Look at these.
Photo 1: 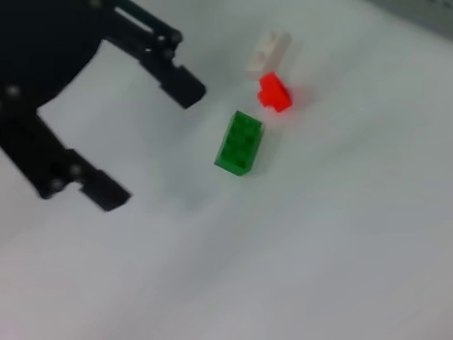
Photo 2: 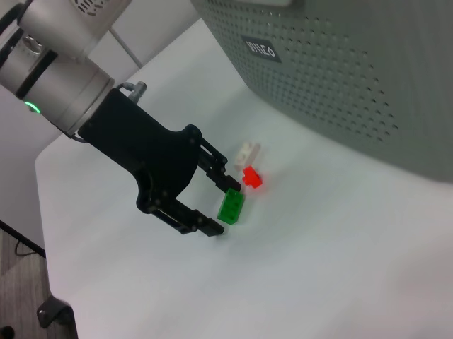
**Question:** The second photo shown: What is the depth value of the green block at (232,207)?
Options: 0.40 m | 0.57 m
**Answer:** 0.40 m

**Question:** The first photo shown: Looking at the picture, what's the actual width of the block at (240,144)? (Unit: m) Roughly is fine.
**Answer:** 0.02 m

